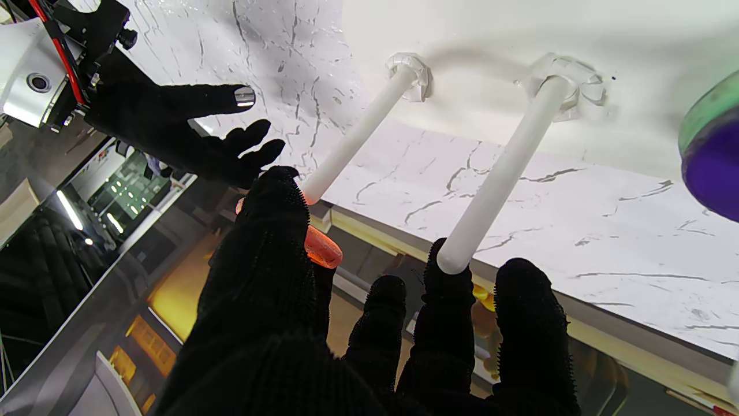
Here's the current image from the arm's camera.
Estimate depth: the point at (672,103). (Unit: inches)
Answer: 4.1 in
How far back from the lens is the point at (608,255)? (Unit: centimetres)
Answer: 24.8 cm
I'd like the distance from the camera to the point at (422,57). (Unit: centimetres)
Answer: 15.2 cm
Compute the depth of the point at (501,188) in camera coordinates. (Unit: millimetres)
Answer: 111 mm
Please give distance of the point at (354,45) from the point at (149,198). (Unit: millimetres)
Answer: 5819 mm
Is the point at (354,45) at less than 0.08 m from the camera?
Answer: nope
